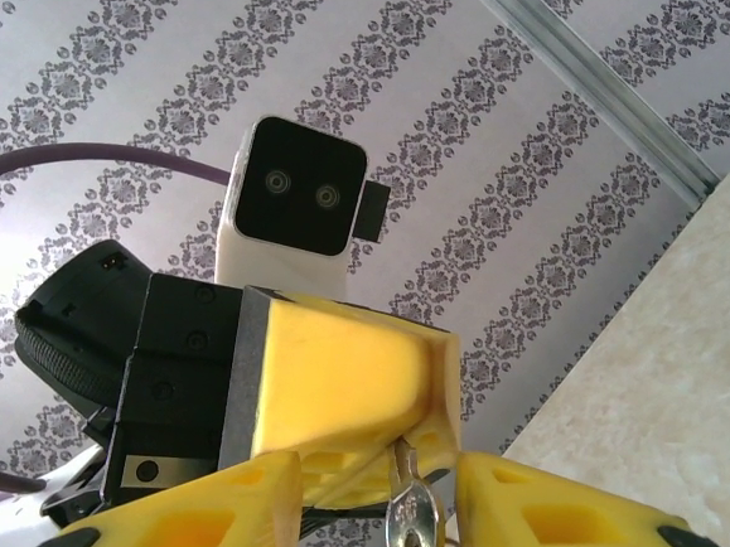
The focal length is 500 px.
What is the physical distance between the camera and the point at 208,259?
2.205ft

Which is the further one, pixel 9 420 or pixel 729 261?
pixel 9 420

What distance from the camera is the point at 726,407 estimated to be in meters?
0.418

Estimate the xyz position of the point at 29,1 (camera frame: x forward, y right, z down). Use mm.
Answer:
(649, -428, -347)

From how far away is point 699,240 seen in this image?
2.019 ft

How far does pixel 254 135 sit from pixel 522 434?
0.598 m

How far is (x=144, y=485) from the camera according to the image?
0.142 metres

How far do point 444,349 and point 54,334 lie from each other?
0.577 ft

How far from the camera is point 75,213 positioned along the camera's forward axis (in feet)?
2.146

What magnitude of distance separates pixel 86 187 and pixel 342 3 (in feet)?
1.382

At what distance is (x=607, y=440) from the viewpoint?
0.510 metres

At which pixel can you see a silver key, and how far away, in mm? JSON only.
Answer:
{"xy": [414, 517], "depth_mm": 88}

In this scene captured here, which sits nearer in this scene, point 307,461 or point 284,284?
point 307,461

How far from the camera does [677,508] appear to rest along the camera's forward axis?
0.390 meters

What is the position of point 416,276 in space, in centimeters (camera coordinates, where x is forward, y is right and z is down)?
(71.0, 7.4, 0.5)

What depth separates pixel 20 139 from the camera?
64.7 cm

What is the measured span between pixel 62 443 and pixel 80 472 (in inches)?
18.88

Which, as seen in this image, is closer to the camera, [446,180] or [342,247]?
[342,247]
